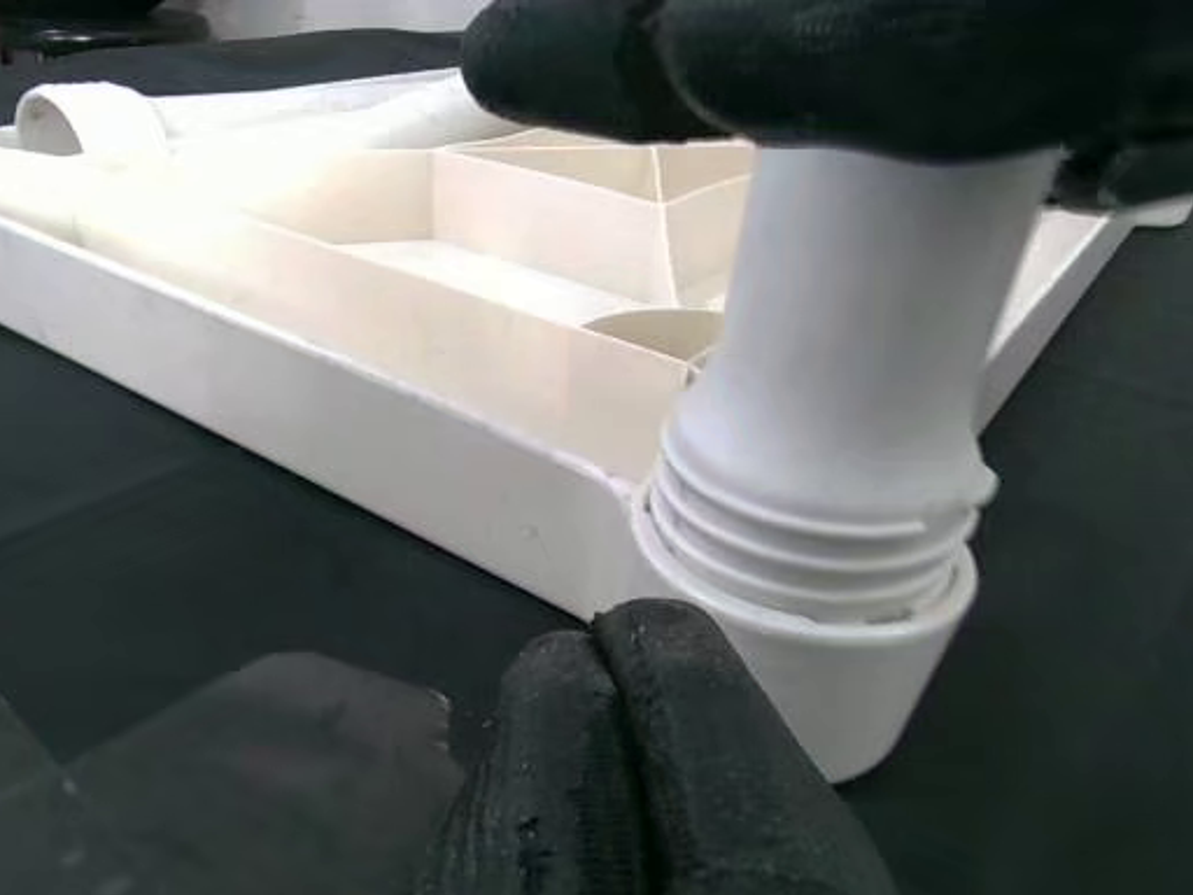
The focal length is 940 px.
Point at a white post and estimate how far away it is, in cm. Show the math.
Pixel: (821, 488)
Edges: (677, 414), (990, 475)
Apparent size = sqrt((990 - 677)^2 + (475 - 414)^2) = 319 px
Real size ≈ 4.4 cm
Distance = focal length * real size / apparent size = 940 * 4.4 / 319 = 13.0 cm
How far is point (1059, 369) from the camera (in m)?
0.299
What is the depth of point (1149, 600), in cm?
19.8
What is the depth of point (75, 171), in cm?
29.2
